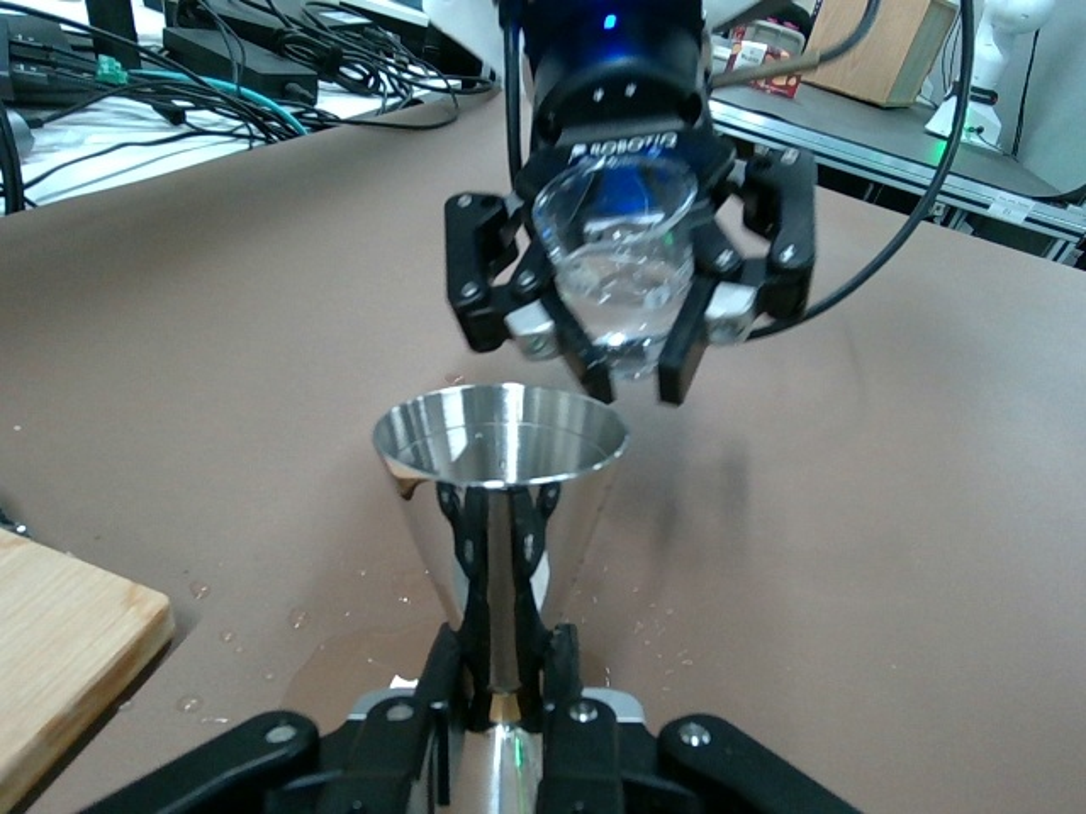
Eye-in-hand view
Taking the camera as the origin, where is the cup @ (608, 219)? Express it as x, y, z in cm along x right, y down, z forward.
(2.1, -7.0, 23.5)
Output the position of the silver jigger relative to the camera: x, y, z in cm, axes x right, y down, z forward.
(-1.1, 1.2, 14.4)
